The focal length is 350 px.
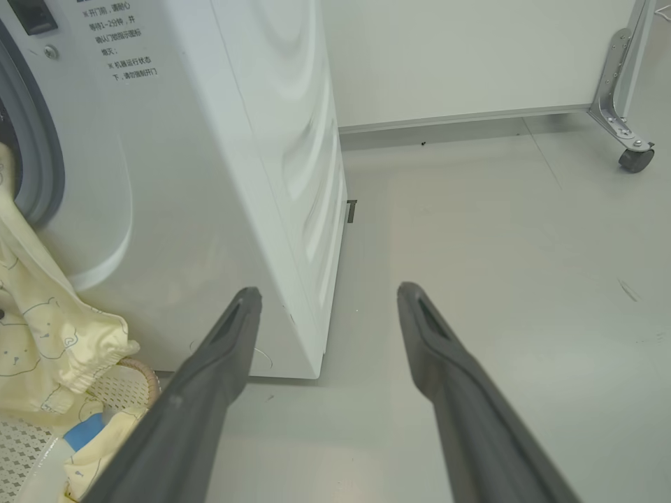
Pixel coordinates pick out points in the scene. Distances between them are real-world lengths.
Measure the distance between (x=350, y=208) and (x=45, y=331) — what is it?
0.569 metres

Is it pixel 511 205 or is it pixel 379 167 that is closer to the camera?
pixel 511 205

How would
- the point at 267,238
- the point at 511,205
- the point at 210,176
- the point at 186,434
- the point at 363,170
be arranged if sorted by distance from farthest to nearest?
the point at 363,170
the point at 511,205
the point at 267,238
the point at 210,176
the point at 186,434

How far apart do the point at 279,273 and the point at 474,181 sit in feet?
2.004

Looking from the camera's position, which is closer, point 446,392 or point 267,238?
point 446,392

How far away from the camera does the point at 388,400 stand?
46.5 cm

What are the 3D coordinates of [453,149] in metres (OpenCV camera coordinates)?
(0.307, -0.263, 0.886)

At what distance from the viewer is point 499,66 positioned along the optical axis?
744 mm

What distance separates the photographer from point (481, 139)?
0.899 meters

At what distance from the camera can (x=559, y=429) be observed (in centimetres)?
40.9

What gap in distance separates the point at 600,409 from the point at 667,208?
1.515 ft

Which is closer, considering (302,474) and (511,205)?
(302,474)

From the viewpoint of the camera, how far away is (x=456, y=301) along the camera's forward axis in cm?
56.4

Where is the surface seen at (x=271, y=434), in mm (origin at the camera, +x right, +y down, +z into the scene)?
(-85, 247, 458)

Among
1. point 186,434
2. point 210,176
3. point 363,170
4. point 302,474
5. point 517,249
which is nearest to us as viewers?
point 186,434

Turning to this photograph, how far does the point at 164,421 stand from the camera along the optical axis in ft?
0.206

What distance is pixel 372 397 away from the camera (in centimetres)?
47.3

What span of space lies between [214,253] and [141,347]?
26.1cm

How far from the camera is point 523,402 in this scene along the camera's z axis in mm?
438

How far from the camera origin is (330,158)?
0.582 m

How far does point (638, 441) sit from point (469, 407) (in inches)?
19.44

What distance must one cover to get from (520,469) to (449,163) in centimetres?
87.0

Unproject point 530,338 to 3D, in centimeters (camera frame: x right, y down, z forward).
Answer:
(28.5, 12.7, 49.9)
